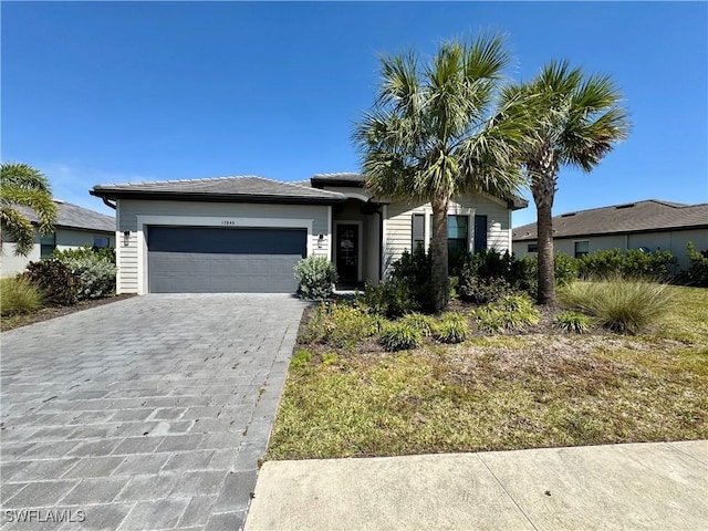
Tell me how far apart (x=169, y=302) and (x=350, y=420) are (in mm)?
8629

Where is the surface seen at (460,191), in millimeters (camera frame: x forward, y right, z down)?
(6797, 2355, -1623)

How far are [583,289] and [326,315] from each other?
20.9 ft

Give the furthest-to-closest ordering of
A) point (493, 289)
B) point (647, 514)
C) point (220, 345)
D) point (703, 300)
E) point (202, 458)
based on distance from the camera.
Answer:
point (703, 300) → point (493, 289) → point (220, 345) → point (202, 458) → point (647, 514)

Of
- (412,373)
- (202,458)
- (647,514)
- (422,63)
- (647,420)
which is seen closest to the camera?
(647,514)

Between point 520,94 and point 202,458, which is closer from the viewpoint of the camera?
point 202,458

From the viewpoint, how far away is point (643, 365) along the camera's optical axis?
435 cm

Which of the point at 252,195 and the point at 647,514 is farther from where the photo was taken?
the point at 252,195

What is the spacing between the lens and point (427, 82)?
641 cm

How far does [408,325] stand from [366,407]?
2.69 meters

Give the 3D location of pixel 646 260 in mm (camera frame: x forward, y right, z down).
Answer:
(14594, 13857, -236)

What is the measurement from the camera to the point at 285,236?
459 inches

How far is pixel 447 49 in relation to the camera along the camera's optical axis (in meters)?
6.20

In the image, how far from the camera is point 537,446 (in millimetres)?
2607

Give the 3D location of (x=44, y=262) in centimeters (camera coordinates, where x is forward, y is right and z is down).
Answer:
(861, -864, -8)

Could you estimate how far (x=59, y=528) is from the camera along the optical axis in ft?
5.89

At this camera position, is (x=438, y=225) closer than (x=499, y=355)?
No

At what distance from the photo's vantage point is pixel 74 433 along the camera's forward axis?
9.00 feet

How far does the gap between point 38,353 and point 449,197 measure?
308 inches

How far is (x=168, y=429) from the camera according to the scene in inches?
111

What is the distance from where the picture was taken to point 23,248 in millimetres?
8648

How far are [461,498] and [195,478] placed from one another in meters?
1.85

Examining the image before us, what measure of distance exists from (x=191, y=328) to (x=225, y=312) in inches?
62.8
